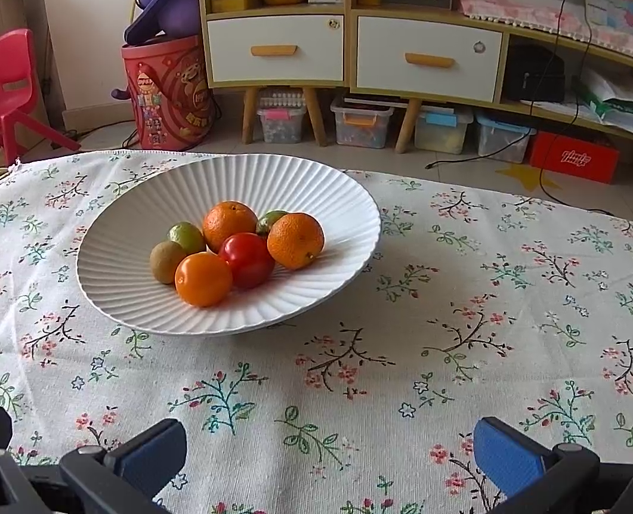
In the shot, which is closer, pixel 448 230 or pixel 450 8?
pixel 448 230

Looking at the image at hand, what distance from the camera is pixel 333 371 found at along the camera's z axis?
9.88 inches

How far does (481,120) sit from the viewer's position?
3.829ft

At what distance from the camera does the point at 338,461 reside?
0.207 metres

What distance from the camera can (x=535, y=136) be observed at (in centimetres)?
115.0

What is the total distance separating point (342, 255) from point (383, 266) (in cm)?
5.9

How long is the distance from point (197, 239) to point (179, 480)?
0.170 meters

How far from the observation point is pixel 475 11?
3.267ft

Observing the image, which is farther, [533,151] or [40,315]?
[533,151]

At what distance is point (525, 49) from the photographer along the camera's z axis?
100.8 cm

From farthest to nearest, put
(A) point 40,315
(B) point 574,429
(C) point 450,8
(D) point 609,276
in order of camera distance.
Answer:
(C) point 450,8 > (D) point 609,276 > (A) point 40,315 > (B) point 574,429

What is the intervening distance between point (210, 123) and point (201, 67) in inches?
7.76

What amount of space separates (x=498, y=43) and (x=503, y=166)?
375mm

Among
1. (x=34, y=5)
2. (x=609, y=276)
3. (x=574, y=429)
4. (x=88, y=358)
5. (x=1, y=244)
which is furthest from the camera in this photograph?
(x=34, y=5)

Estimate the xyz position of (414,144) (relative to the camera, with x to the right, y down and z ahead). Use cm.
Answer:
(28.3, -33.6, 125.3)

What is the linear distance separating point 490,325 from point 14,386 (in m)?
0.326

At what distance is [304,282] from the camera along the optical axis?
275mm

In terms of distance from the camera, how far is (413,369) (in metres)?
0.253

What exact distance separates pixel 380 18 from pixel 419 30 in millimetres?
100

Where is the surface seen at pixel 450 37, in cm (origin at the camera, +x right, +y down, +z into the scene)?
(32.7, -56.5, 98.8)

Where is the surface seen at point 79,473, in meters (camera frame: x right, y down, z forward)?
(-0.046, 0.040, 0.069)

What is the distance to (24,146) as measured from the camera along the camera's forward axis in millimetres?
1365

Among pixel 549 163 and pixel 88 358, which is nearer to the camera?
pixel 88 358
